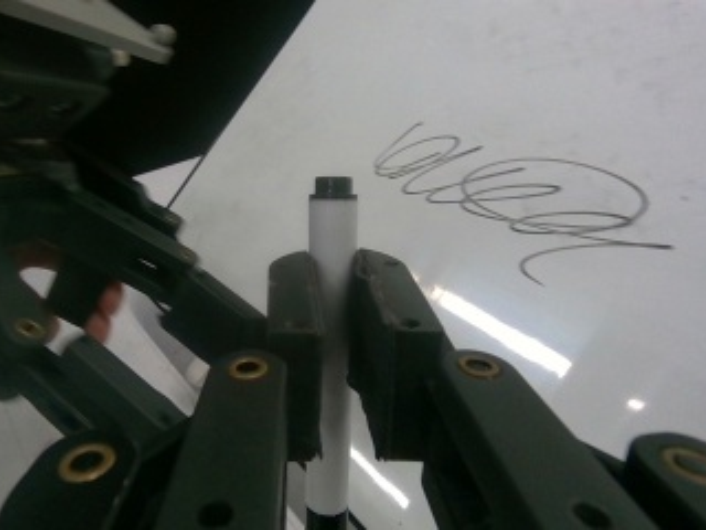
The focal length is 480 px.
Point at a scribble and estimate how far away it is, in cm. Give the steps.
Position in the image: (504, 193)
Edges: (402, 183), (667, 249)
Size in the image = sqrt((667 - 402)^2 + (249 - 183)^2) = 273 px
Actual size: about 11.7 cm
Distance = focal length * actual size / size in the image = 480 * 11.7 / 273 = 20.6 cm
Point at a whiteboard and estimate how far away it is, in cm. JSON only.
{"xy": [537, 126], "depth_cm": 22.6}
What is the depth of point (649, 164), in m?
0.194
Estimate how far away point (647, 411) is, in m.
0.165
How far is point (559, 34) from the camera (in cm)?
23.7
